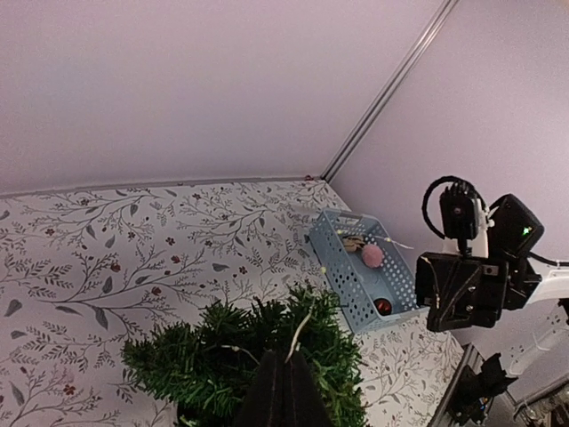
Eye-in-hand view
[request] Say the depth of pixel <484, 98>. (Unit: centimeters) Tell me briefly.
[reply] In this image, the depth of pixel <484, 98> is roughly 67 cm.
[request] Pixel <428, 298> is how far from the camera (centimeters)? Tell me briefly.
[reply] Pixel <428, 298> sits 30 cm from the camera.
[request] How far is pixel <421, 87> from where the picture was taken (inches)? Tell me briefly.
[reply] The depth of pixel <421, 87> is 31 in.
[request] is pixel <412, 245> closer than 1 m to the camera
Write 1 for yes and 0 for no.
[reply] 1
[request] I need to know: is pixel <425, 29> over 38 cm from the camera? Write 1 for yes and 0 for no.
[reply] 1
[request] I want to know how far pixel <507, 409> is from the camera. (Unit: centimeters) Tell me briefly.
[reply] The camera is separated from pixel <507, 409> by 58 cm.
